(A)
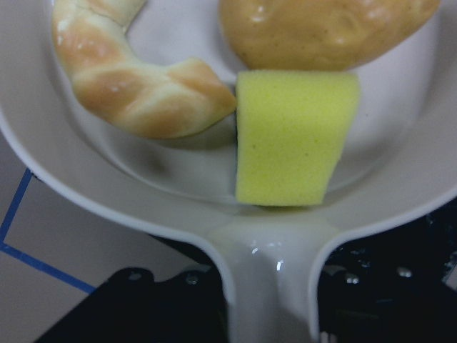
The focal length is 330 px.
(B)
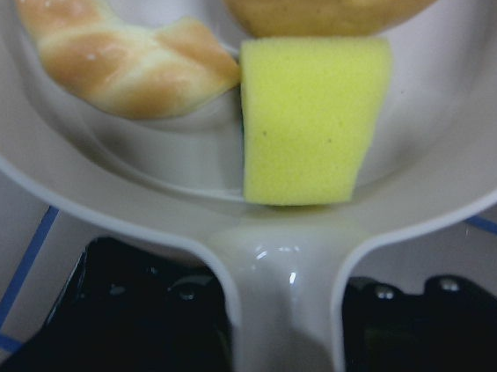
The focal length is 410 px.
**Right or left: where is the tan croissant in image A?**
left

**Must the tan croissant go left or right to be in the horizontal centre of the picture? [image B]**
right

